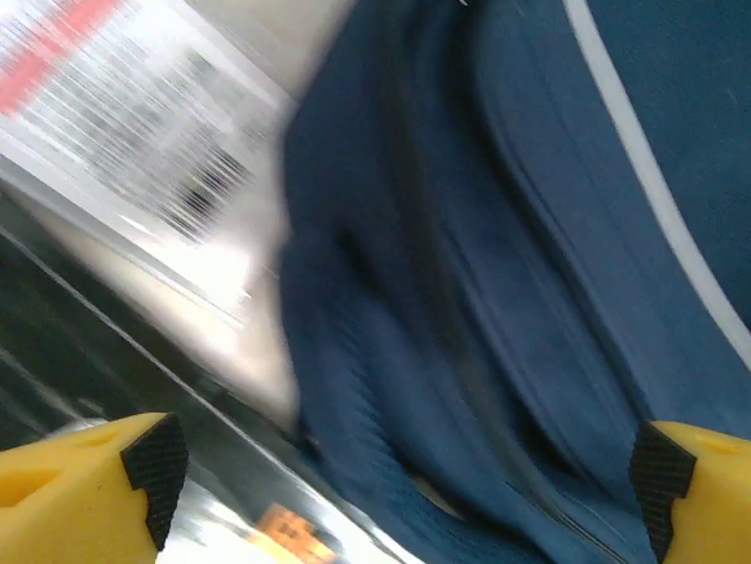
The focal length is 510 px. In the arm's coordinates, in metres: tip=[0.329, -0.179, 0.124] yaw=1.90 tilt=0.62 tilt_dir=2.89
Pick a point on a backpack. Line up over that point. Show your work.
Backpack: pixel (556, 159)
Spot straight below the gripper: (322, 374)
Error right in the image ~ 0.075 m
Error up in the image ~ 0.073 m
Image right, in the arm's axes = (cos(yaw), sin(yaw)) = (cos(1.90), sin(1.90)) = (-0.323, 0.946)
Image up, in the arm's axes = (-sin(yaw), cos(yaw)) = (-0.946, -0.323)
Move = error right * image right + error up * image up = 0.075 * (-0.323, 0.946) + 0.073 * (-0.946, -0.323) = (-0.093, 0.047) m
Target = tip + move = (0.329, -0.179) + (-0.093, 0.047) = (0.236, -0.132) m
Distance to move = sqrt((-0.093)**2 + 0.047**2) = 0.104 m
Lined up before the move (within 0.02 m)? 0.104 >= 0.02, so no
